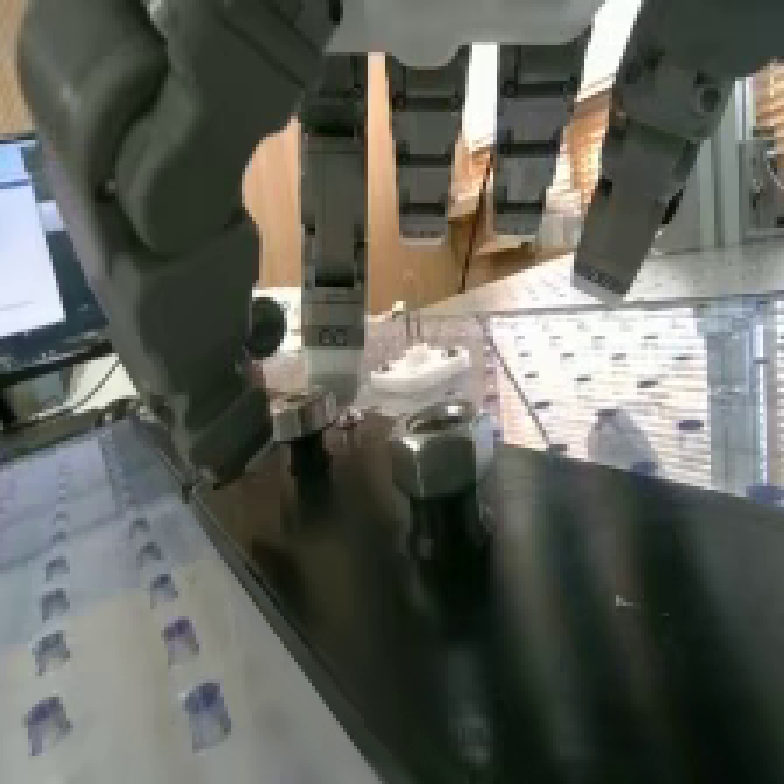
For a 4.4 cm opening, is the shiny hexagonal nut located at x=446, y=449 narrow enough? Return a boolean.
Answer: true
Could you estimate how far the shiny hexagonal nut located at x=446, y=449 is from the camera? (in centimeters)
Answer: about 8.6 cm
